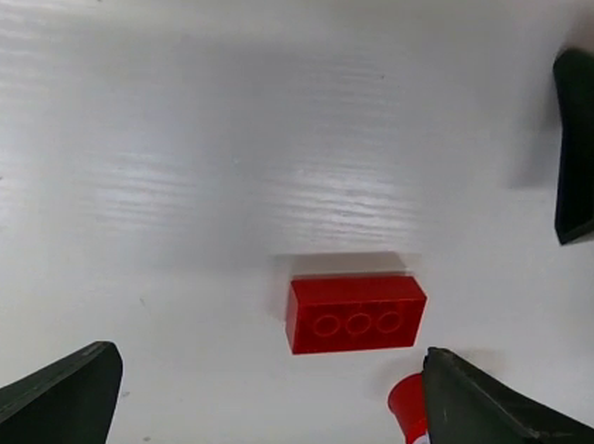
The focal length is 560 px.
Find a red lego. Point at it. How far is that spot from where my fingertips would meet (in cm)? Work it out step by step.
Where the fingertips would meet: at (263, 357), depth ≈ 14.9 cm
Red lego: at (335, 312), depth ≈ 26.2 cm
Ahead = object depth - fingertip depth = 26.2 - 14.9 = 11.3 cm
Right of the fingertips ≈ 2.9 cm
Down from the fingertips ≈ -0.9 cm
Total distance = sqrt(ahead^2 + right^2 + down^2) = sqrt(11.3^2 + 2.9^2 + (-0.9)^2) = 11.7 cm
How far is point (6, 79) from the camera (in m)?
0.195
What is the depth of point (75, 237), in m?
0.236
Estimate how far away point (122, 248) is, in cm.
24.4
